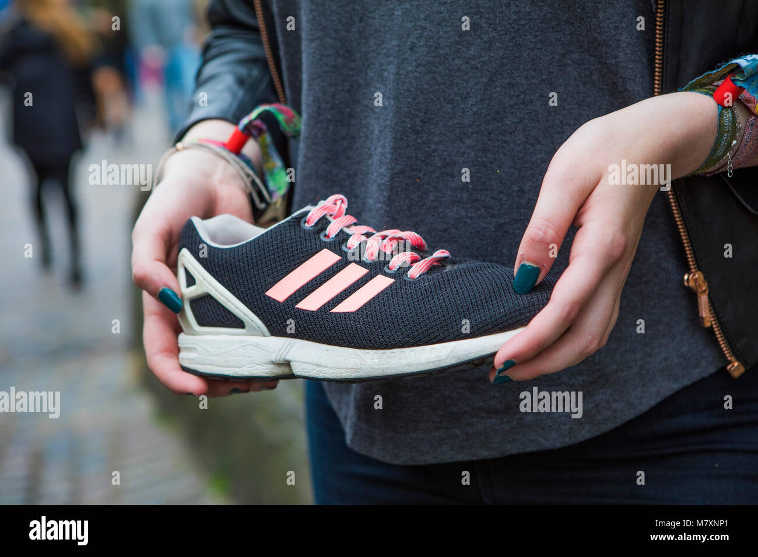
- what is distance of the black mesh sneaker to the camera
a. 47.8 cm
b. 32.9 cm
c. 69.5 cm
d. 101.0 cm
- c
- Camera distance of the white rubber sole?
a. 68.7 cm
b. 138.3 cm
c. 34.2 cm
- a
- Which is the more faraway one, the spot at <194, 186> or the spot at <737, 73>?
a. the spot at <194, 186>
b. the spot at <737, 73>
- a
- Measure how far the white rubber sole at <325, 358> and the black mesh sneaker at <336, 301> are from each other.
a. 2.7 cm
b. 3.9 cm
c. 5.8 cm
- b
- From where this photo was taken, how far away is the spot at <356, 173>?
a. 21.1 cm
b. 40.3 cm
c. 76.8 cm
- c
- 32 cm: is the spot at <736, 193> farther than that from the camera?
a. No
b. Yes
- b
